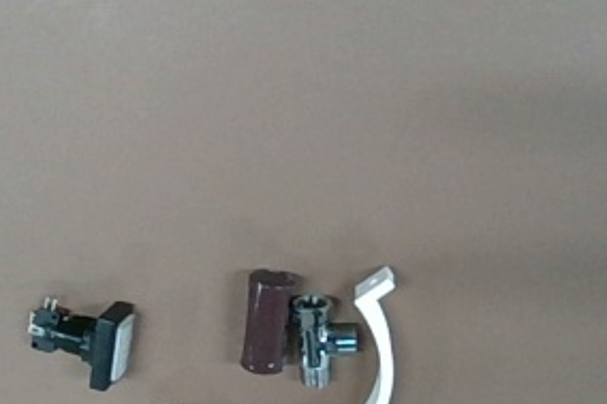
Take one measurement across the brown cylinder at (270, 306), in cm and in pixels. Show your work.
Real size ≈ 6.6 cm
Edge pixels: (265, 374), (274, 269)
Apparent size = √((274 − 265)² + (374 − 269)²) = 105 px
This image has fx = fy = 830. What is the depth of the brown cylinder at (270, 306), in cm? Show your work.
Distance = focal length × real size ÷ apparent size = 830 × 6.6 ÷ 105 = 52.2 cm
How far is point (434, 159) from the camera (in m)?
0.503
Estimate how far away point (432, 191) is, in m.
0.509
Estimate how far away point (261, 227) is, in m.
0.520
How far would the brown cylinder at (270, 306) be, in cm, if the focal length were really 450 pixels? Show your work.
Distance = focal length × real size ÷ apparent size = 450 × 6.6 ÷ 105 = 28.3 cm
